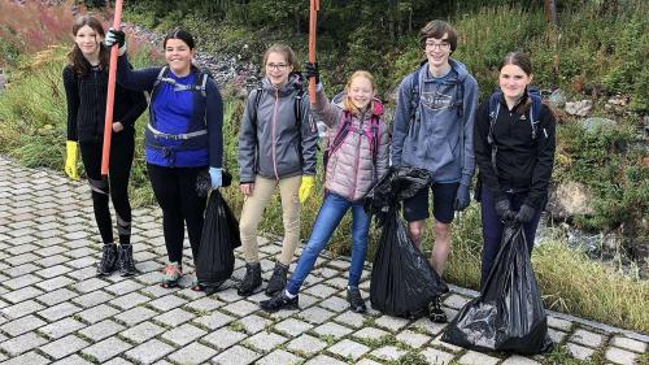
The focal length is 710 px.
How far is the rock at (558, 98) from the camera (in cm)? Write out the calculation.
Edge pixels: (558, 88), (558, 107)
Physical size ≈ 25.4 cm
Size in the image = 107 − 88 = 19 px
Depth = focal length × physical size ÷ size in the image = 710 × 25.4 ÷ 19 = 949.2 cm
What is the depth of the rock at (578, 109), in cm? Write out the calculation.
Edge pixels: (564, 107), (591, 107)
Physical size ≈ 34.7 cm
Size in the image = 591 − 564 = 27 px
Depth = focal length × physical size ÷ size in the image = 710 × 34.7 ÷ 27 = 912.5 cm
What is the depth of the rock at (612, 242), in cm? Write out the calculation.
Edge pixels: (601, 240), (621, 241)
Physical size ≈ 21.1 cm
Size in the image = √((621 − 601)² + (241 − 240)²) = 20 px
Depth = focal length × physical size ÷ size in the image = 710 × 21.1 ÷ 20 = 749.1 cm
